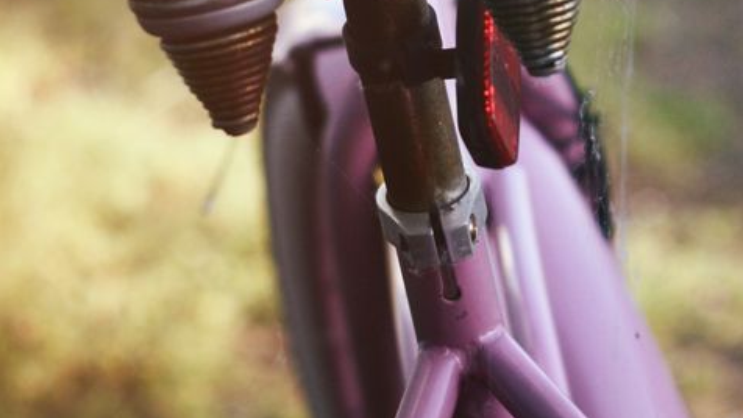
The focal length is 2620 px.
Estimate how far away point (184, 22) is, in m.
0.808
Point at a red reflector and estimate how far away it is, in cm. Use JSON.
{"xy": [487, 85], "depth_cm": 84.8}
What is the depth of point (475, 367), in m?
0.878
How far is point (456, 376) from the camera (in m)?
0.876
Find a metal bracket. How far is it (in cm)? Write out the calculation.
Pixel: (436, 230)
Endpoints: (387, 239), (486, 217)
Span in the image = √((486 − 387)² + (239 − 217)²) = 101 px
Real span ≈ 3.4 cm
Depth = focal length × real span ÷ span in the image = 2620 × 3.4 ÷ 101 = 88.2 cm
